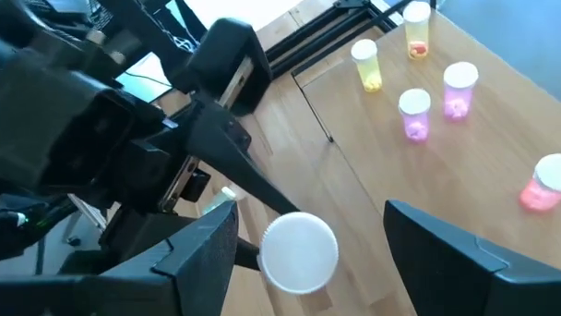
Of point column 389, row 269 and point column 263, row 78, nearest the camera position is point column 263, row 78.
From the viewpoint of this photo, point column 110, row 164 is 15.5 centimeters away.
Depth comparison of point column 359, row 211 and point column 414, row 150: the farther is point column 359, row 211.
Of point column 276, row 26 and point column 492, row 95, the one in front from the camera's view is point column 492, row 95.
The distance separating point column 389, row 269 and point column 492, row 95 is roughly 24.8 centimeters.
